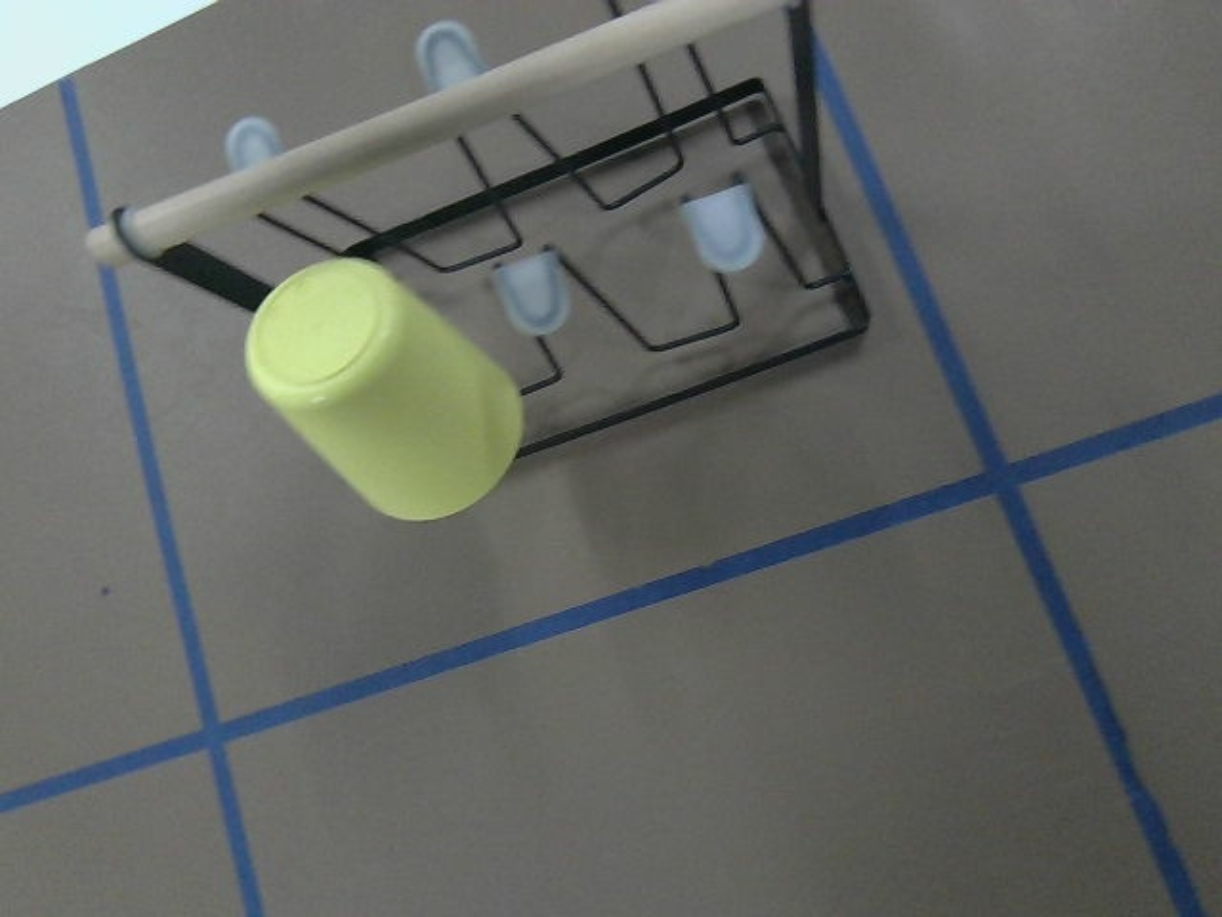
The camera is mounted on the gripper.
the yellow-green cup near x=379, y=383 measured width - 63 mm
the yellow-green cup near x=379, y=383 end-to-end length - 105 mm
